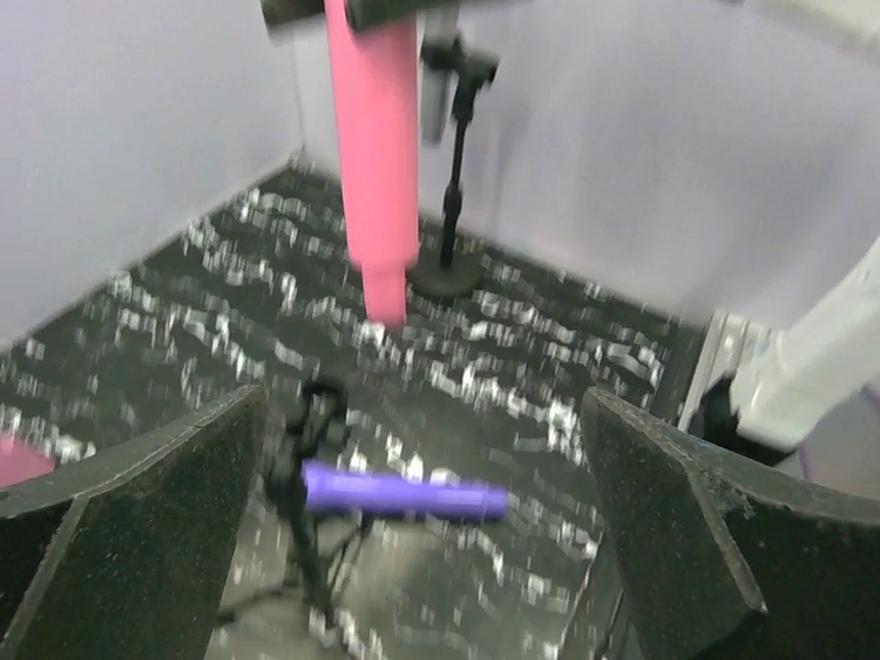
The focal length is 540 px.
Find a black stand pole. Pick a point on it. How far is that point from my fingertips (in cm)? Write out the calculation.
Where the fingertips would meet: at (423, 400), depth ≈ 14.9 cm
Black stand pole: at (444, 275), depth ≈ 76.4 cm
Forward = object depth - fingertip depth = 76.4 - 14.9 = 61.5 cm
Right of the fingertips ≈ 2.3 cm
Down from the fingertips ≈ -10.1 cm
Total distance = sqrt(forward^2 + right^2 + down^2) = sqrt(61.5^2 + 2.3^2 + (-10.1)^2) = 62.4 cm
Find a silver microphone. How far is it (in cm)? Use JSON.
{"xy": [442, 21], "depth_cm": 54.5}
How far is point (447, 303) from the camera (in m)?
0.748
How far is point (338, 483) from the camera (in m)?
0.519
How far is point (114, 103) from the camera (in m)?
0.648
